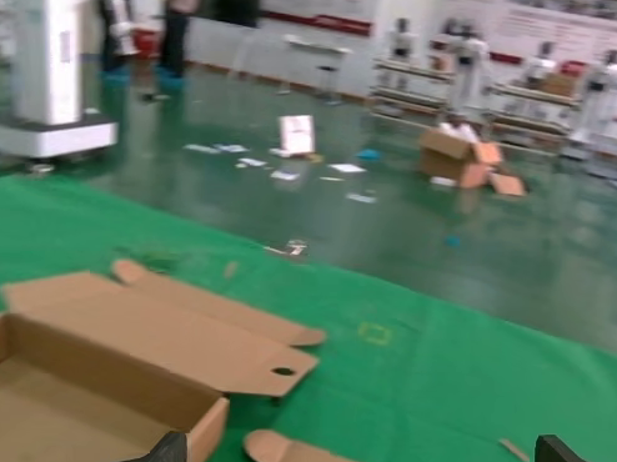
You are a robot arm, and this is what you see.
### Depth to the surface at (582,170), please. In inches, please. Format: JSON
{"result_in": 189.1}

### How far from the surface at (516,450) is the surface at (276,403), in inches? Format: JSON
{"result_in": 9.7}

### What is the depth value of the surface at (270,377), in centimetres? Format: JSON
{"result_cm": 47.3}

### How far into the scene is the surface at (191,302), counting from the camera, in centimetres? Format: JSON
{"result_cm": 63.5}

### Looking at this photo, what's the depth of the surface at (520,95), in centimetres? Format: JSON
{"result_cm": 467.5}

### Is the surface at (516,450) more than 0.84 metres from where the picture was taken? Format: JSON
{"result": false}

